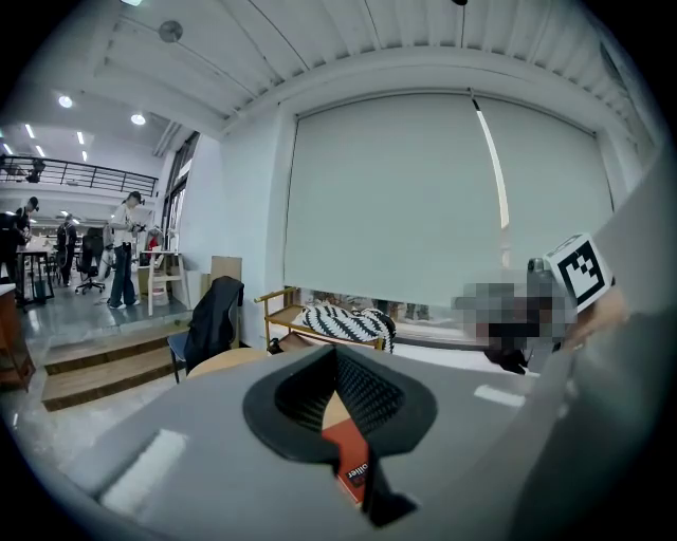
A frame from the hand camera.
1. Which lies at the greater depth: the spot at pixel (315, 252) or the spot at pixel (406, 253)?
The spot at pixel (315, 252) is more distant.
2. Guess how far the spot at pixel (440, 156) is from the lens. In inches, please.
The depth is 34.9 inches.
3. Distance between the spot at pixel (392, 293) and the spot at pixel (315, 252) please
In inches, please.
approx 26.7 inches
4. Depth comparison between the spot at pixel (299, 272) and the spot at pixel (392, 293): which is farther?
It's the spot at pixel (299, 272).
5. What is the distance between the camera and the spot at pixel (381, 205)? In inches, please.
About 42.4 inches.
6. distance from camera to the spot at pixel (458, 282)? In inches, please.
Its depth is about 35.4 inches.
